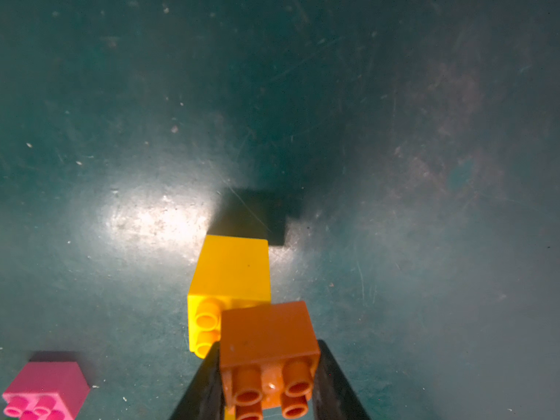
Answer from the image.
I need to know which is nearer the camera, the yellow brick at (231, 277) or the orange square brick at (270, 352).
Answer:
orange square brick
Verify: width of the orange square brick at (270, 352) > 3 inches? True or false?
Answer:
false
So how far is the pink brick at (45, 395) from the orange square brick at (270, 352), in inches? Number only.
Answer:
6.6
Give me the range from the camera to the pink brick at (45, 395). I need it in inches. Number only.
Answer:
5.9
